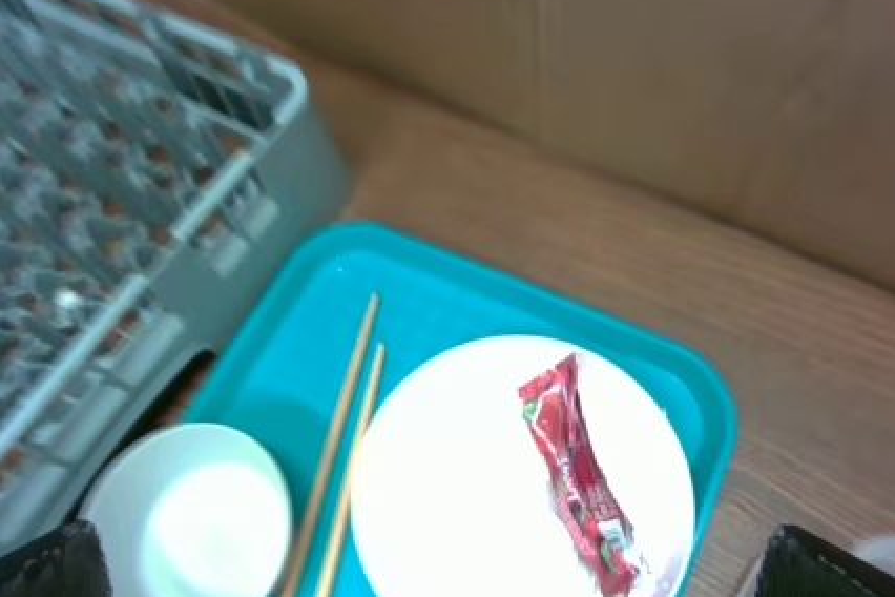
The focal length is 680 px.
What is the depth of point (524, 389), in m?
0.41
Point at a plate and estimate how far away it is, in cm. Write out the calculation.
Pixel: (480, 577)
Edges: (354, 508), (694, 508)
Size in pixels = 694 − 354 = 340 px
Real size ≈ 18.5 cm
Depth = focal length × real size ÷ size in pixels = 680 × 18.5 ÷ 340 = 37.0 cm
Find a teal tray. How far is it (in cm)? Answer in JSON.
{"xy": [450, 301], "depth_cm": 45.4}
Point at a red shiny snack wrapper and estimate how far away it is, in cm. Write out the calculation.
Pixel: (591, 513)
Edges: (545, 373), (617, 593)
Size in pixels = √((617 − 545)² + (593 − 373)²) = 231 px
Real size ≈ 12.6 cm
Depth = focal length × real size ÷ size in pixels = 680 × 12.6 ÷ 231 = 37.1 cm
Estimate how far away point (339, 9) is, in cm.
51.6
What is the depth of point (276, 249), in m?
0.46
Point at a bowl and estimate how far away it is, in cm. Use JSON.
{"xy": [185, 505], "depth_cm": 41.3}
